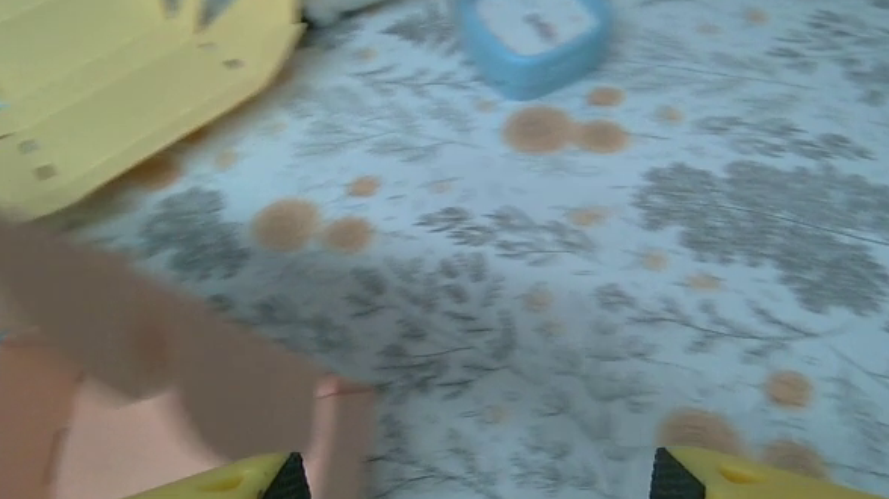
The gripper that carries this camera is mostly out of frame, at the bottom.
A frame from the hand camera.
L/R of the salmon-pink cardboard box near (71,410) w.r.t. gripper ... left
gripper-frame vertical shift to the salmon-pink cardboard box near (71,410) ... down by 0.112 meters
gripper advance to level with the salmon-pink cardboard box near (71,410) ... 0.149 meters
